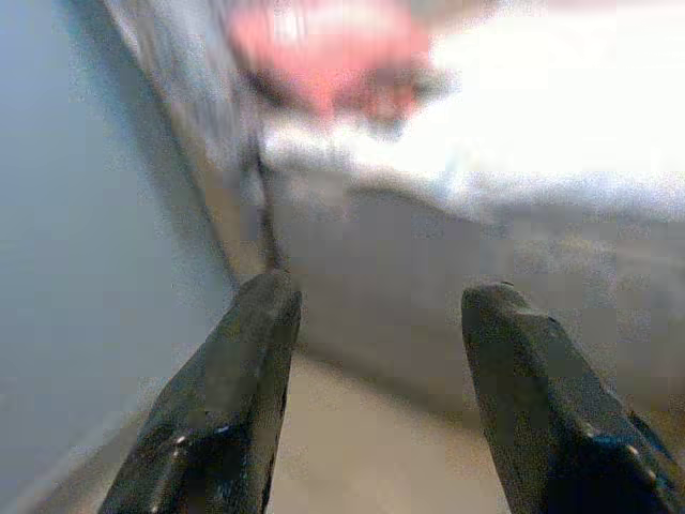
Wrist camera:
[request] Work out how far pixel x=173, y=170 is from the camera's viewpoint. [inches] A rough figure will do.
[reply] 37 in.
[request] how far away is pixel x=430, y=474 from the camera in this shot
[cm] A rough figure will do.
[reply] 82 cm.
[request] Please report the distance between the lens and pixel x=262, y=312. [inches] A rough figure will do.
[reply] 3 in.
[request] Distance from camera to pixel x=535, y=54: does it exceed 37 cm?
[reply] Yes.
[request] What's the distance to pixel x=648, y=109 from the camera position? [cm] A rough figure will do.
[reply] 57 cm.
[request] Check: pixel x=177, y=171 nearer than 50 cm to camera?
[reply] No.
